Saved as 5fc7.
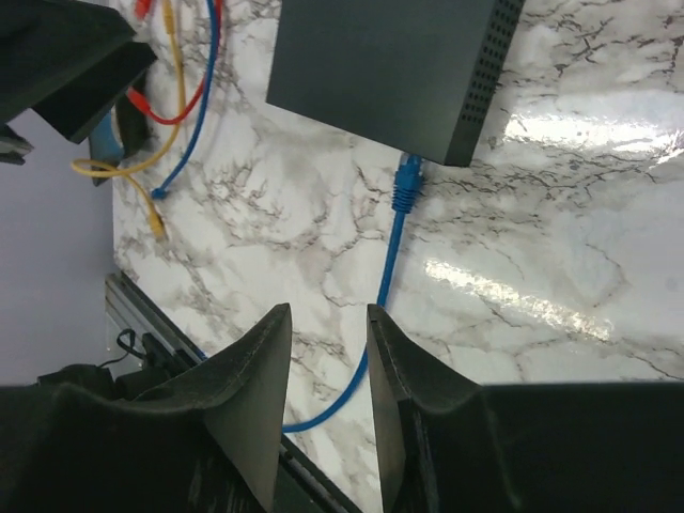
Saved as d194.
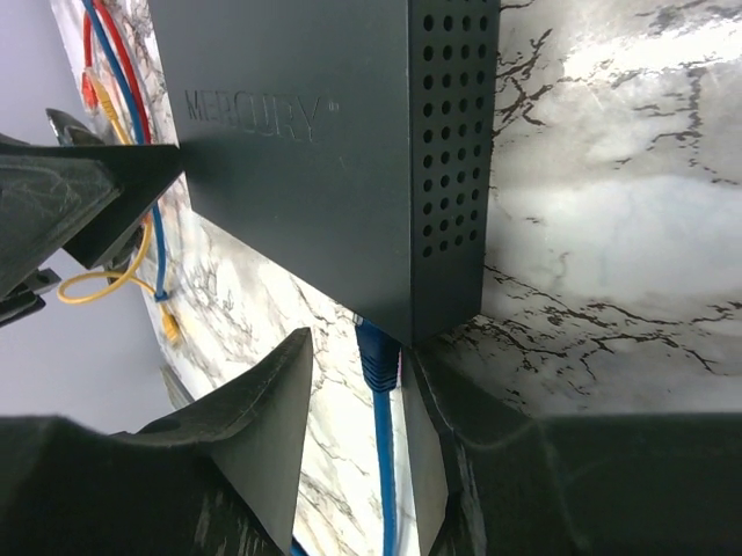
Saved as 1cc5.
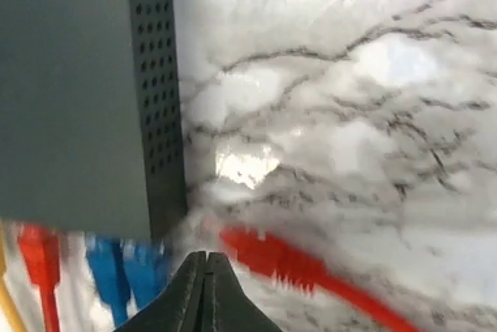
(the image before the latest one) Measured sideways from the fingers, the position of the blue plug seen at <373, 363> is 0.006m to the right.
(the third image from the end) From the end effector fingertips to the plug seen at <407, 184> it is 0.109m.
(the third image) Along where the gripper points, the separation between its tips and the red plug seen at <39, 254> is 0.026m.
